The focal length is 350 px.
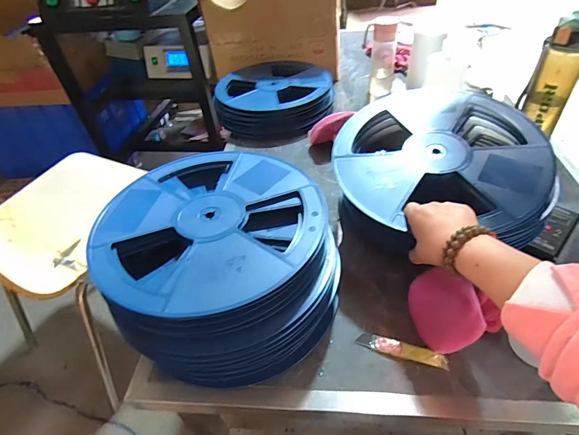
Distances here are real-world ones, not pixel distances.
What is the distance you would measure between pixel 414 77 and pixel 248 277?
2.627ft

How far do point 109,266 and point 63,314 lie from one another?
790mm

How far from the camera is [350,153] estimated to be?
23.30 inches

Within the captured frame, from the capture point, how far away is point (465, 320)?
0.443 metres

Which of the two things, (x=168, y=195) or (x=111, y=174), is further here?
(x=111, y=174)

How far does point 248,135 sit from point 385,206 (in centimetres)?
53.2

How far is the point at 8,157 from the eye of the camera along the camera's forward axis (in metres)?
1.612

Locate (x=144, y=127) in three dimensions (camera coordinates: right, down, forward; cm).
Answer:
(-74.8, -46.5, 185.7)

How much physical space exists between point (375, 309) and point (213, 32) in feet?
3.184

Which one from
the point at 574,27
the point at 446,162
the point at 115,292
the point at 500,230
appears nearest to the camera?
the point at 115,292

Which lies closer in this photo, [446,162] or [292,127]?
[446,162]

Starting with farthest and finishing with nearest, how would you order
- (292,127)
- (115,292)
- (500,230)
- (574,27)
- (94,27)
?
(94,27), (292,127), (574,27), (500,230), (115,292)

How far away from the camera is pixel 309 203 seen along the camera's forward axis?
1.668ft

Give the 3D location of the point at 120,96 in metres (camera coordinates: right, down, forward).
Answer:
(-0.772, -0.556, 1.647)

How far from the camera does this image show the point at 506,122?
0.570m

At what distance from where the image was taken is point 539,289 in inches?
12.36

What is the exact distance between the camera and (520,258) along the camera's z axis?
1.143 feet

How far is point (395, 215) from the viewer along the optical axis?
49.9 centimetres

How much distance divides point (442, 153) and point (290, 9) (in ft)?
2.412

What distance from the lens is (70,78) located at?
4.421 feet

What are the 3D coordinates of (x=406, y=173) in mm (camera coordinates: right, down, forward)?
(181, -68, 544)

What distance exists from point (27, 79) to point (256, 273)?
154.3cm

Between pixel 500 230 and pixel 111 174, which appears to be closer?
pixel 500 230
